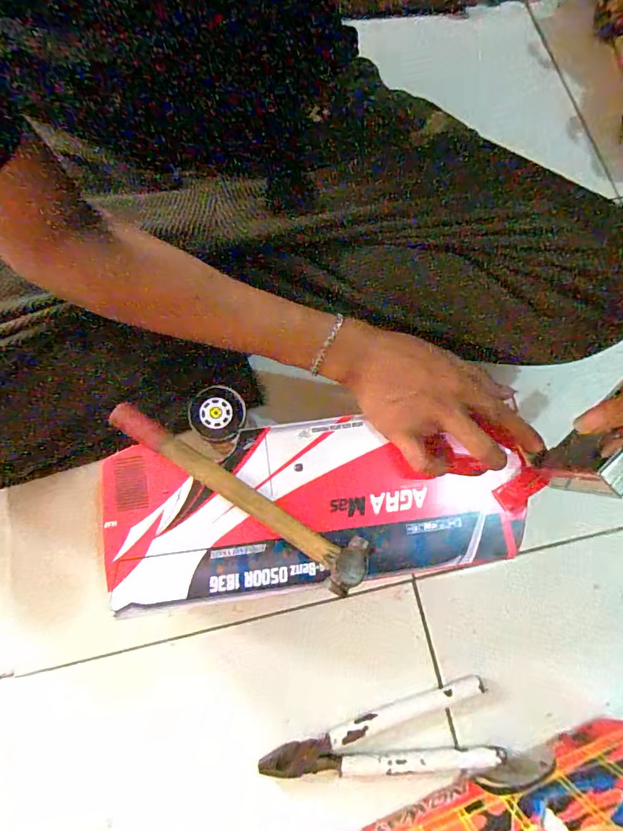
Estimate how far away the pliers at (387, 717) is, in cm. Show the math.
Opposite edges: (258, 767), (484, 692)
Real size across the view ≈ 21.8 cm
Size in pixels = sqrt((484 - 258)^2 + (767 - 692)^2) = 238 px
Focal length ≈ 440 px
Distance = focal length * real size / size in pixels = 440 * 21.8 / 238 = 40.3 cm
